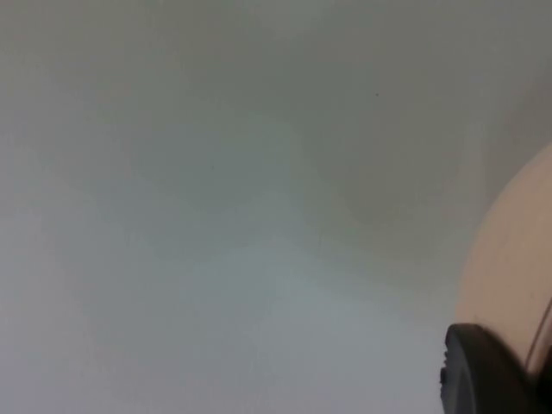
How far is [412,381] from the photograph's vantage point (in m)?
0.238

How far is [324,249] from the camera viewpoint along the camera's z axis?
221 mm

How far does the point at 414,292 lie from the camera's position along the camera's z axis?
0.229 metres

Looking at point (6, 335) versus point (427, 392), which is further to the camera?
point (427, 392)

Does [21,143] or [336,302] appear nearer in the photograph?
[21,143]

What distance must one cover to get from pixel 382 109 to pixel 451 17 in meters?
0.043

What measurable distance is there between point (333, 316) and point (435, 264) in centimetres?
4.9

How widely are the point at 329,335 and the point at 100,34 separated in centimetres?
15.1

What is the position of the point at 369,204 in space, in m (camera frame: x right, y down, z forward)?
(0.037, -0.005, 0.219)

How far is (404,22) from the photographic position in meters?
0.204

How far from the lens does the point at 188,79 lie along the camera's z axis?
0.201 metres

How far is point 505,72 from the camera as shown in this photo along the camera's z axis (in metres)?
0.213

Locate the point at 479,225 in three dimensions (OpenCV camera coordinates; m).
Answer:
(0.084, 0.004, 0.224)

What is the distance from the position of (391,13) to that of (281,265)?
10.8 cm

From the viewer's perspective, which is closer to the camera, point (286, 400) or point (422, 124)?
point (422, 124)

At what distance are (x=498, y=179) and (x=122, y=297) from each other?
16.3 centimetres

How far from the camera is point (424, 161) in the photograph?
21.7 cm

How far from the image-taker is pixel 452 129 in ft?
0.707

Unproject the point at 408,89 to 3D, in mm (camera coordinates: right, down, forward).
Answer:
(51, -50, 209)

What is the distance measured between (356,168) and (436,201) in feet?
0.123

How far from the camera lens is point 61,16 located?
19.3cm

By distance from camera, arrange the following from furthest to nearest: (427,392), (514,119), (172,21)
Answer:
1. (427,392)
2. (514,119)
3. (172,21)

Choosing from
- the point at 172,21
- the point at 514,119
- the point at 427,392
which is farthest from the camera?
the point at 427,392
